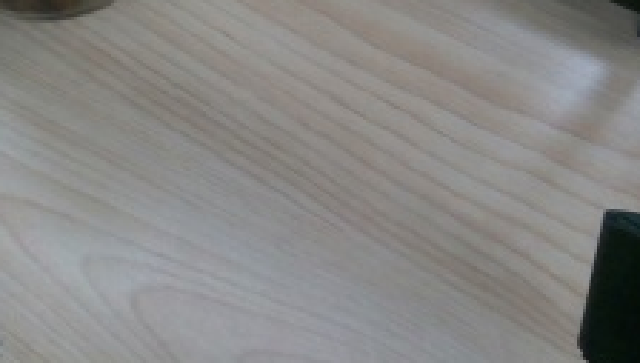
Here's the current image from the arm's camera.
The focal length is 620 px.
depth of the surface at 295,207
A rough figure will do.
17cm

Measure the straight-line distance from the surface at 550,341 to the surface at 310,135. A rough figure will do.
8cm

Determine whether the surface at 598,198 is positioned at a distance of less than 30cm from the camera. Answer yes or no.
yes

